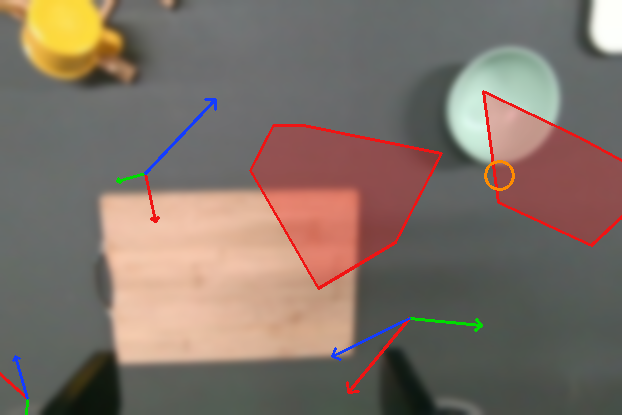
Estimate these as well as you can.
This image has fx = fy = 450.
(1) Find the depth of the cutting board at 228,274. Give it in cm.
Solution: 60.3 cm
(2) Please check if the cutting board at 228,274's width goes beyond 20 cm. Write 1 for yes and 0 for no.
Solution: 1
